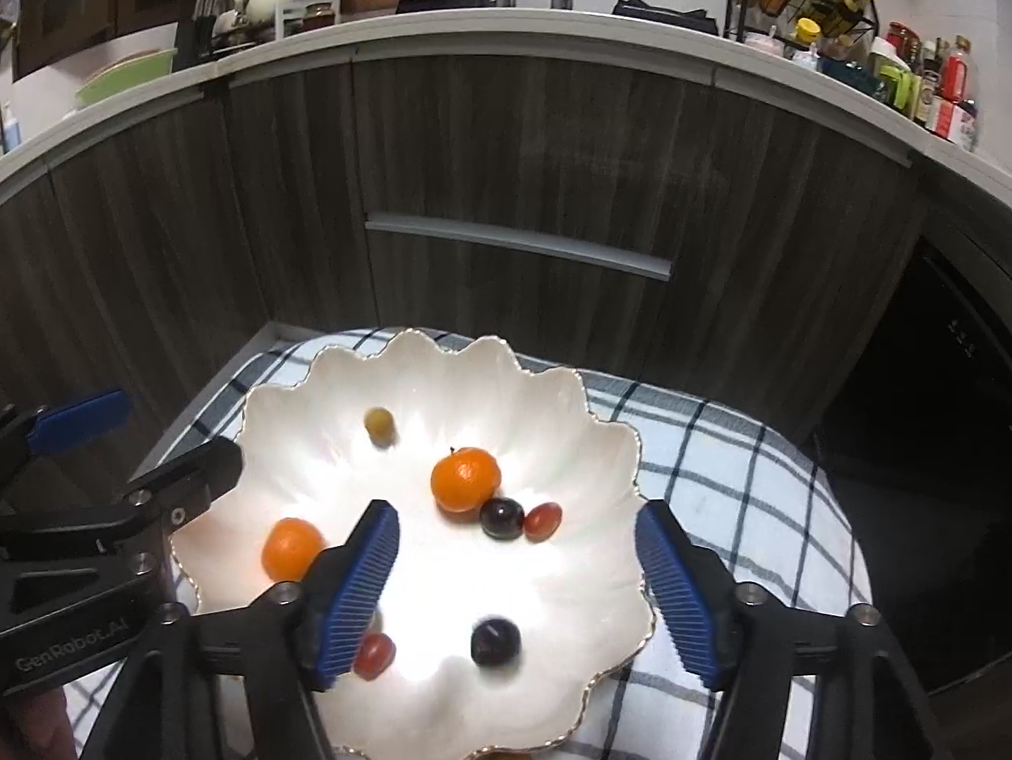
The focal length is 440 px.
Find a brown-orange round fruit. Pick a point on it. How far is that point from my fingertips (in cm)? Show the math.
Where the fingertips would meet: at (520, 508), depth ≈ 12.9 cm
Brown-orange round fruit: at (466, 476), depth ≈ 26.0 cm
Forward = object depth - fingertip depth = 26.0 - 12.9 = 13.1 cm
Right of the fingertips ≈ -3.2 cm
Down from the fingertips ≈ 1.7 cm
Total distance = √(forward² + right² + down²) = √(13.1² + (-3.2)² + 1.7²) = 13.6 cm
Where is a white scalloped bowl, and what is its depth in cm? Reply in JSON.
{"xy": [571, 591], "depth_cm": 23.9}
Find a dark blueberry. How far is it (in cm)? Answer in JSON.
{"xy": [497, 642], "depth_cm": 19.9}
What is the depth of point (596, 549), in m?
0.249
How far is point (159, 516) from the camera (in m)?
0.085
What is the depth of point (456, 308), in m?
0.873
